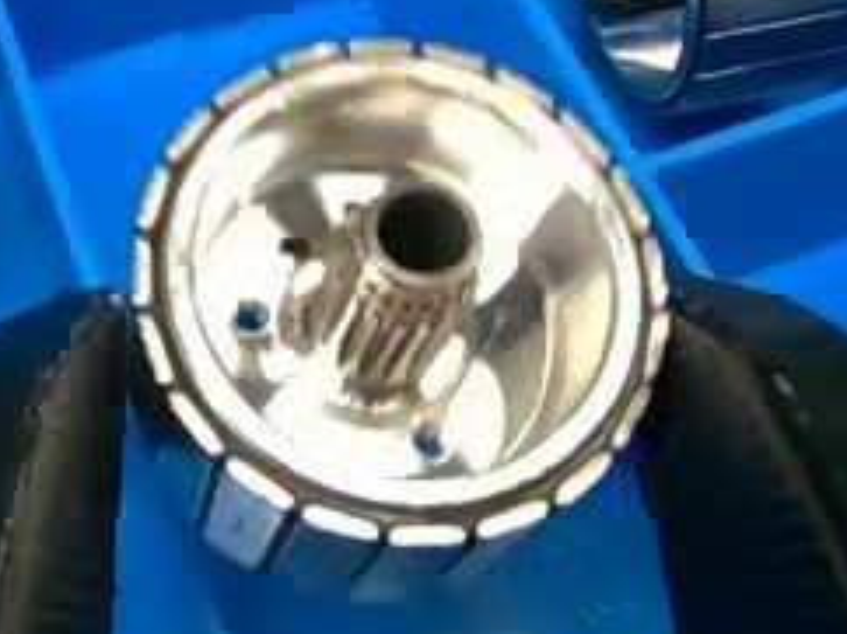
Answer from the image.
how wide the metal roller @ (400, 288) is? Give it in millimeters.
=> 39 millimeters
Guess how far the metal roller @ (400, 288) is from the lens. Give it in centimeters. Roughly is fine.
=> 10 centimeters
